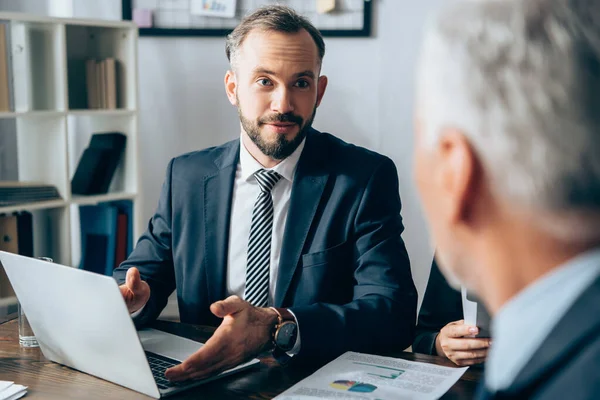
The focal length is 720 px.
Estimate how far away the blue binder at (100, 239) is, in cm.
328.1
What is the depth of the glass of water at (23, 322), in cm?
146.3
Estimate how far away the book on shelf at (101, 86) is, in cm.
318.0
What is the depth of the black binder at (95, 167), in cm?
322.8
